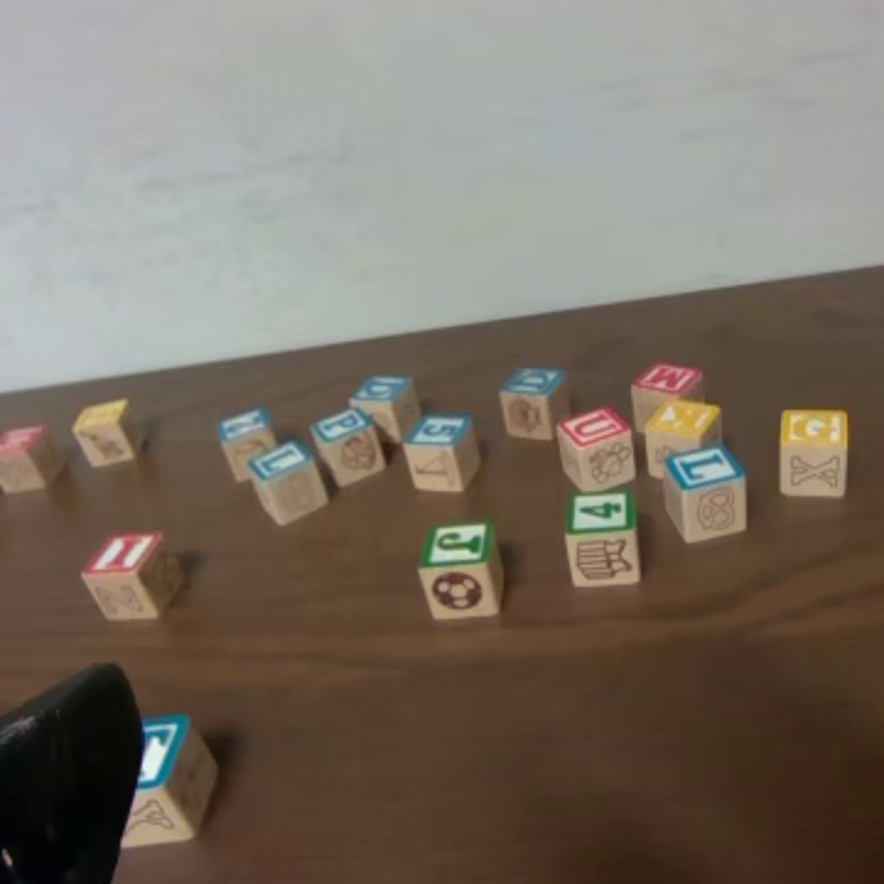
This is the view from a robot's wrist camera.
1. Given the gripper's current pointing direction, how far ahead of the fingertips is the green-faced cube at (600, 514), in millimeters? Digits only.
232
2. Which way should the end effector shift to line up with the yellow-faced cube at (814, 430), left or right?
right
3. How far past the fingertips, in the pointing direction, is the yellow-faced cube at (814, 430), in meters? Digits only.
0.278
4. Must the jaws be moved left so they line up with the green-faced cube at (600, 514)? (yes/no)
no
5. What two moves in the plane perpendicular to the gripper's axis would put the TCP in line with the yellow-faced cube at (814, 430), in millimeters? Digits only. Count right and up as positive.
[137, -84]
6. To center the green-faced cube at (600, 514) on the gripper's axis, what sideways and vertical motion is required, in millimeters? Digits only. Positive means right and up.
[31, -104]
